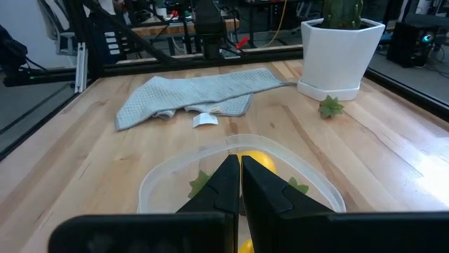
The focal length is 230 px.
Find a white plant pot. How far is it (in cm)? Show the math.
Location: (339, 49)
Opposite edges: (338, 98), (342, 29)
Size in the image = √((342 − 338)² + (98 − 29)²) = 69 px
Actual size ≈ 13.0 cm
Depth = focal length × actual size / size in the image = 230 × 13.0 / 69 = 43.3 cm
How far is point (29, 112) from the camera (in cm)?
51.8
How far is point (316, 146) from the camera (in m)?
0.343
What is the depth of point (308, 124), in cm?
39.8
